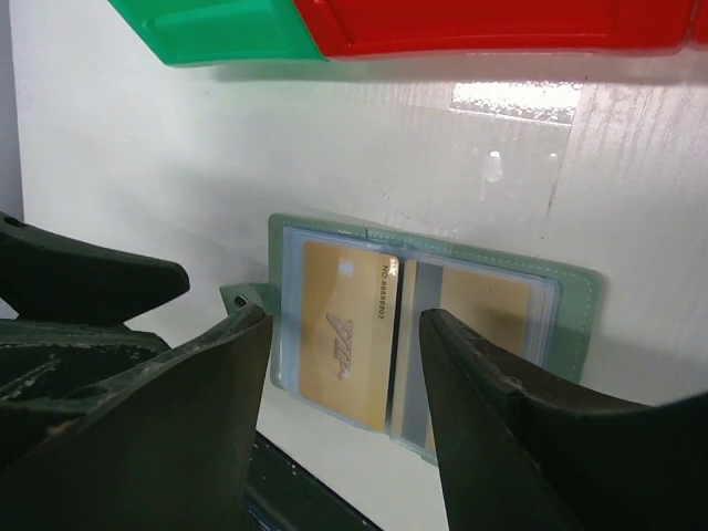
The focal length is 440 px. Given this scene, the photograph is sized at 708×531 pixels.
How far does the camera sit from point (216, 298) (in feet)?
0.969

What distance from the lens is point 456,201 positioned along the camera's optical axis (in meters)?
0.183

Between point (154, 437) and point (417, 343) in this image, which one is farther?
point (417, 343)

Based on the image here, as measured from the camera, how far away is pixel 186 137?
29.2cm

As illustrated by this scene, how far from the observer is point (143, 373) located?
0.276ft

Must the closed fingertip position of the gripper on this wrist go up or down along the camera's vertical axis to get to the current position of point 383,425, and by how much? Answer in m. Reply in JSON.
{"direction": "down", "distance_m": 0.060}

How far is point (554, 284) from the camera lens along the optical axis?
161mm

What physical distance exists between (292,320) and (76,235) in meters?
0.315

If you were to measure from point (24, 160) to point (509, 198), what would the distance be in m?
0.548

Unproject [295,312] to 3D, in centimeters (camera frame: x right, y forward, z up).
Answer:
(-3.0, 23.4, -2.7)

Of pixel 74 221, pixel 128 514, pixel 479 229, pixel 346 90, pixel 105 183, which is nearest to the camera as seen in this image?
pixel 128 514

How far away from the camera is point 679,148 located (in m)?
0.135

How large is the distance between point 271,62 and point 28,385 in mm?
188

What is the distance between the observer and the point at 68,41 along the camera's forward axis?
384mm

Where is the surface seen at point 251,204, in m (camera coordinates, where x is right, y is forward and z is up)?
(-0.060, 0.261, 0.035)

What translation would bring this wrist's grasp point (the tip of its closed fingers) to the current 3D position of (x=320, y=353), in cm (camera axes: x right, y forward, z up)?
(-1.4, 7.6, -2.9)

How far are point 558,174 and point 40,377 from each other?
0.656 feet

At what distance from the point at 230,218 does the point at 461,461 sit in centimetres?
21.8

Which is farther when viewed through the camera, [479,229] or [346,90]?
[346,90]

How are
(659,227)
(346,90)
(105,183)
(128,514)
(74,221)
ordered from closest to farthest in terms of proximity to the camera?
(128,514) → (659,227) → (346,90) → (105,183) → (74,221)

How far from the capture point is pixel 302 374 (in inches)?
9.32

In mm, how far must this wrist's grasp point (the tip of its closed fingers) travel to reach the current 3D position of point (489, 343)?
58

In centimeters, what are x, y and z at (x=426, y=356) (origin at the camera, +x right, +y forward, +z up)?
(2.4, 13.8, -3.0)

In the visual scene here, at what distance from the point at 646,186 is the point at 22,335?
8.48 inches

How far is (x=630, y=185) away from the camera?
14.4 cm

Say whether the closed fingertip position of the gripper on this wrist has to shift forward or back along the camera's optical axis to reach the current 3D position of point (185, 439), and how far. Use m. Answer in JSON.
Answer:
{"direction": "back", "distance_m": 0.075}

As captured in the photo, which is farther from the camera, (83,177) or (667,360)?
(83,177)
